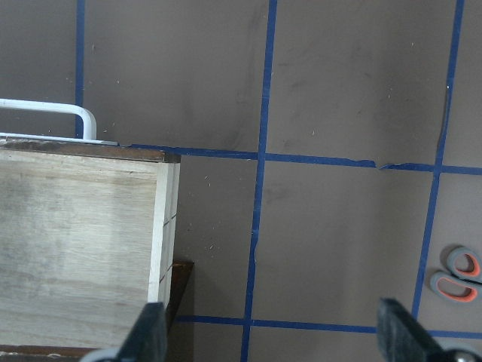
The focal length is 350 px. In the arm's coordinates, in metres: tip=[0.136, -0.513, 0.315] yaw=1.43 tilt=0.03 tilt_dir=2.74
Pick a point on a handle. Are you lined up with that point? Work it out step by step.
Handle: at (5, 103)
Going straight down, the gripper lands at: (251, 206)
Error right in the picture: about -0.227 m
Error up in the picture: about 0.122 m
Picture right, in the arm's axes = (cos(yaw), sin(yaw)) = (cos(1.43), sin(1.43)) = (0.140, 0.990)
Picture up, in the arm's axes = (-sin(yaw), cos(yaw)) = (-0.990, 0.140)
Move = error right * picture right + error up * picture up = -0.227 * (0.140, 0.990) + 0.122 * (-0.990, 0.140) = (-0.153, -0.208) m
New position = tip + move = (0.136, -0.513) + (-0.153, -0.208) = (-0.017, -0.721) m
Distance to move = sqrt((-0.153)^2 + (-0.208)^2) = 0.258 m
Lined up (within 0.02 m)? 0.258 >= 0.02, so no
